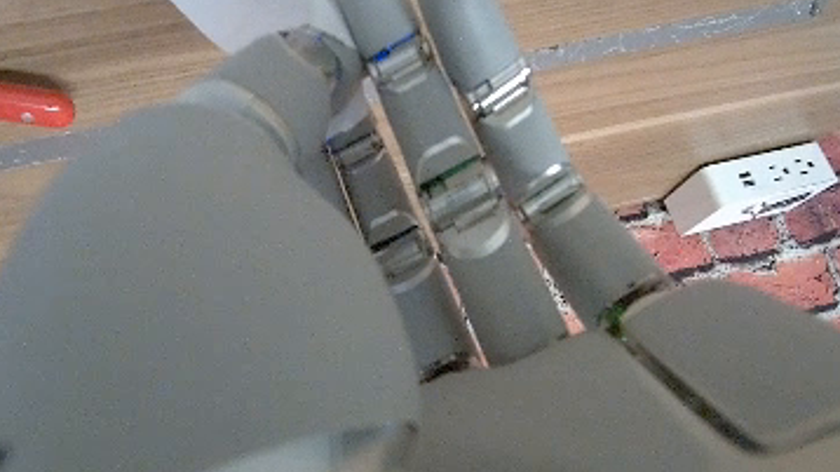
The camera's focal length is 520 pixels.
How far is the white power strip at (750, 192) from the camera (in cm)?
52.9
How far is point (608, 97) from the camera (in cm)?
37.2
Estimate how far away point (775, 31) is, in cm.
35.2
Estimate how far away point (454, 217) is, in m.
0.11
